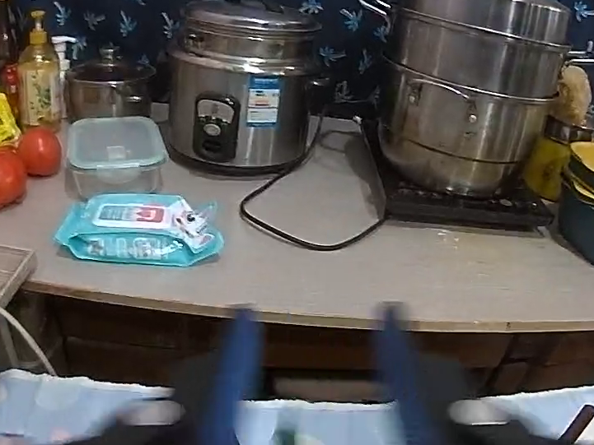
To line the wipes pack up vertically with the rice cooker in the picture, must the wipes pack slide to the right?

yes

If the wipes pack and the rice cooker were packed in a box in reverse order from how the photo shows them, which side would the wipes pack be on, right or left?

right

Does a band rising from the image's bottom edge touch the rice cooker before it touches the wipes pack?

no

